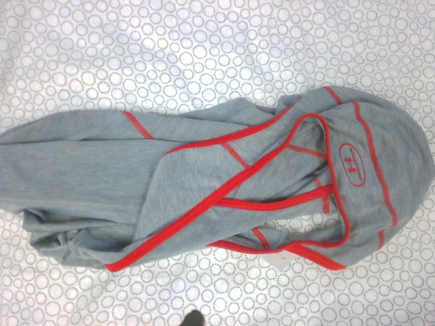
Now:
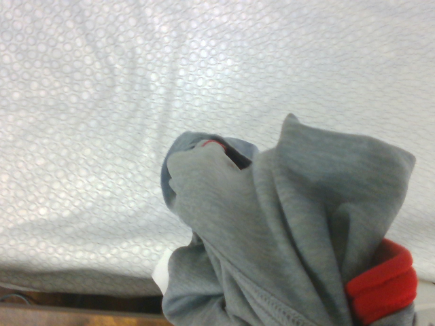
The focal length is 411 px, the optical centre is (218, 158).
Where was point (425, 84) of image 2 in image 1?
out of view
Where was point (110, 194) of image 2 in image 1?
out of view
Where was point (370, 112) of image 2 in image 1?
out of view
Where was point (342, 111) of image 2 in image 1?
out of view
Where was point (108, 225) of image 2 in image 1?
out of view
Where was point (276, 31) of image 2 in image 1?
out of view
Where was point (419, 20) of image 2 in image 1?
out of view
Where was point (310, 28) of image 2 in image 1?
out of view
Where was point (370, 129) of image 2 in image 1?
out of view
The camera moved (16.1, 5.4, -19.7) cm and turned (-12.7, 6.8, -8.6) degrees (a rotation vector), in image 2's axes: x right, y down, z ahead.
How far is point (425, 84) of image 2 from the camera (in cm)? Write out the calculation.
Match in image 1: out of view, so can't triangulate
Depth by eye ≈ 69.8 cm
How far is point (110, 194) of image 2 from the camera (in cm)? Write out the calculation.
Match in image 1: out of view, so can't triangulate
Depth by eye ≈ 66.5 cm
